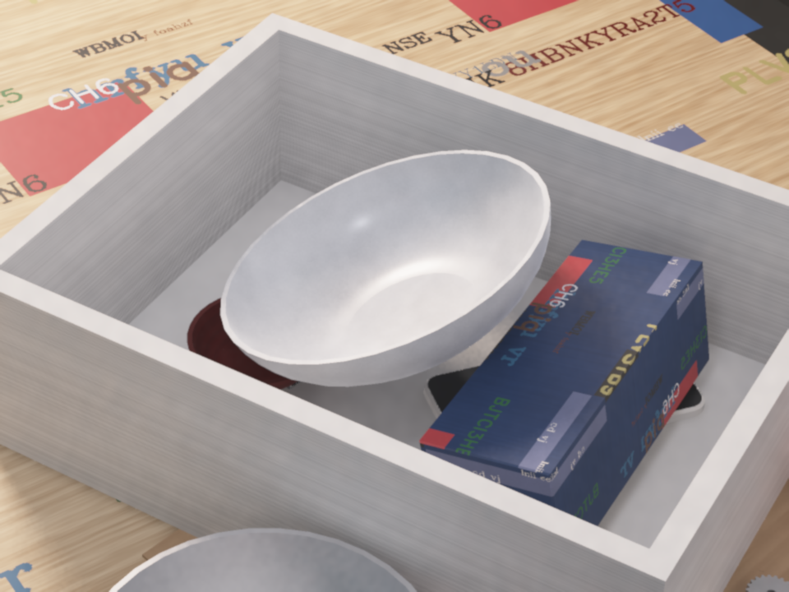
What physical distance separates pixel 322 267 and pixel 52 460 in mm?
197

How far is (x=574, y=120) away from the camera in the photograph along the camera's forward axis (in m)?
1.079

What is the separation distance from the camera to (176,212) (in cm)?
111.1

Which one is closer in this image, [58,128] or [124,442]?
[124,442]

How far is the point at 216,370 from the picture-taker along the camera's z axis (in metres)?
0.908

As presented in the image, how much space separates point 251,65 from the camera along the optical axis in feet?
3.707

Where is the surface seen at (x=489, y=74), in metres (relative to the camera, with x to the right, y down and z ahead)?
(0.069, -0.160, 1.331)

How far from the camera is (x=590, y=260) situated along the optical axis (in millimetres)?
1055

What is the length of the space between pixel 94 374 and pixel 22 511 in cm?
10.2

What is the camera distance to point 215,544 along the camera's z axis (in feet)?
2.983

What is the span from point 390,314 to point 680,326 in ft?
0.536

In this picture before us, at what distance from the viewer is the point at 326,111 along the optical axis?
1163 millimetres

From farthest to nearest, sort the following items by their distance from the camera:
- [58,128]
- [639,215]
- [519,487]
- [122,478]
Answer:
[58,128], [639,215], [122,478], [519,487]

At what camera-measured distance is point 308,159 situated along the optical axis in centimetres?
119.6

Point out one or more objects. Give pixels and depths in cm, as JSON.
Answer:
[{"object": "box", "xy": [582, 380], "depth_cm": 96.5}]

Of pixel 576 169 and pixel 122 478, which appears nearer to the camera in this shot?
pixel 122 478

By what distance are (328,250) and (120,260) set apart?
0.403 ft

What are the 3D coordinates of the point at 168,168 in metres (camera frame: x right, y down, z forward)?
(-0.133, -0.075, 1.084)
